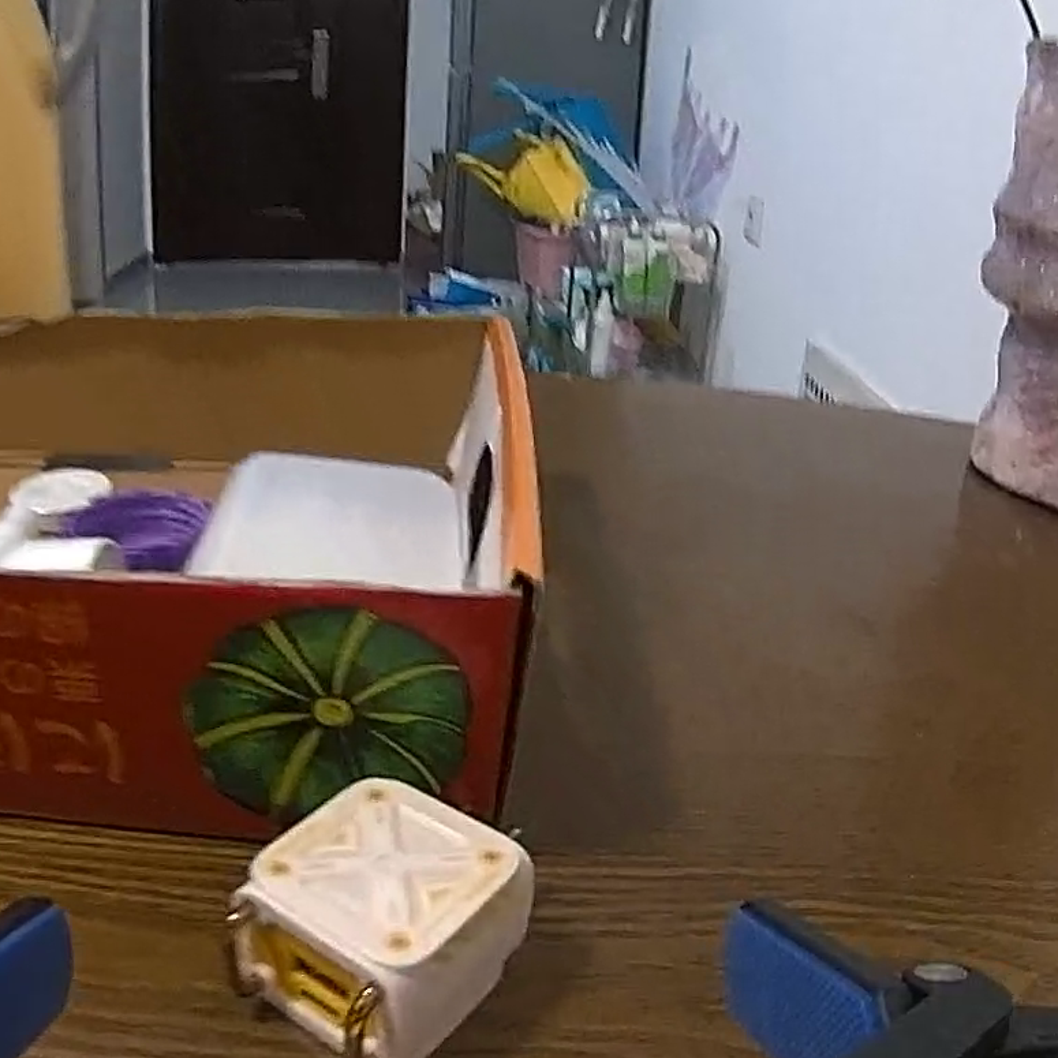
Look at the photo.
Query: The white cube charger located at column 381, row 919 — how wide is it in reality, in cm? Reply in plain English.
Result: Side to side, the width of the white cube charger located at column 381, row 919 is about 4.8 centimeters.
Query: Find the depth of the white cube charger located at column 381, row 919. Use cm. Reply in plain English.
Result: From the viewpoint of this photo, the white cube charger located at column 381, row 919 is 17.1 centimeters away.
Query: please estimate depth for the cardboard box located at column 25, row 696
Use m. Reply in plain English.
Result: In this image, the depth of the cardboard box located at column 25, row 696 is roughly 0.209 meters.
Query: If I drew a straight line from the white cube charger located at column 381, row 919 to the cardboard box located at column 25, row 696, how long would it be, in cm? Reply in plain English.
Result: A straight line from the white cube charger located at column 381, row 919 to the cardboard box located at column 25, row 696 would be 9.4 centimeters long.
